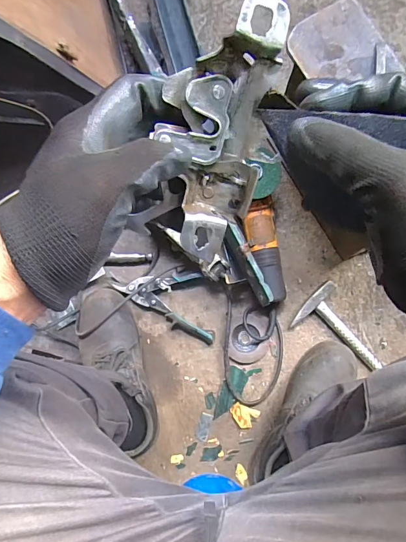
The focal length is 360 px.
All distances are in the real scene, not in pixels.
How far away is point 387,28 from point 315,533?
92.2 cm

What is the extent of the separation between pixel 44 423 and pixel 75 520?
84 millimetres

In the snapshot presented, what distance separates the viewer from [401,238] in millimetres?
179

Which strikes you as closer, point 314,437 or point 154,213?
point 154,213

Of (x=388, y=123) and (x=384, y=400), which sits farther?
(x=384, y=400)

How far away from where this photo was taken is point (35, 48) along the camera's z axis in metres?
0.527

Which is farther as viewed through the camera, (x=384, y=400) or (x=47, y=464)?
(x=384, y=400)

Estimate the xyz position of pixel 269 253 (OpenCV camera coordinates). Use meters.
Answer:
(0.125, -0.033, 0.689)

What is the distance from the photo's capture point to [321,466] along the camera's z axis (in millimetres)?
343

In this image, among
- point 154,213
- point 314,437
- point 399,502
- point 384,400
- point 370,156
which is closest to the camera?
point 370,156

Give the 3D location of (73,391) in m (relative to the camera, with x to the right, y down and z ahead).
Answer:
(-0.154, 0.143, 0.427)

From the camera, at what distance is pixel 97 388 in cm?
46.8

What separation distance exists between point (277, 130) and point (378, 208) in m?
0.082

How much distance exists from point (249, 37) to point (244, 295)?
1.827 feet

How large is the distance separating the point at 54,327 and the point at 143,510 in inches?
18.05

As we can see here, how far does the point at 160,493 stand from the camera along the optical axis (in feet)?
1.259

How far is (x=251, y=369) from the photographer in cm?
71.6

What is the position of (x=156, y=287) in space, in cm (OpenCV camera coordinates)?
(-9.2, 3.3, 71.4)

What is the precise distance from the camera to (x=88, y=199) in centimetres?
18.3

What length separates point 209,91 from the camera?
22.5 cm

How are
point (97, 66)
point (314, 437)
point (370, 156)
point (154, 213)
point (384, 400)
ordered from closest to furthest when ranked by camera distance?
point (370, 156) → point (154, 213) → point (384, 400) → point (314, 437) → point (97, 66)

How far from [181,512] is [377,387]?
232mm

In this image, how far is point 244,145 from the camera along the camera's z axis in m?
0.255
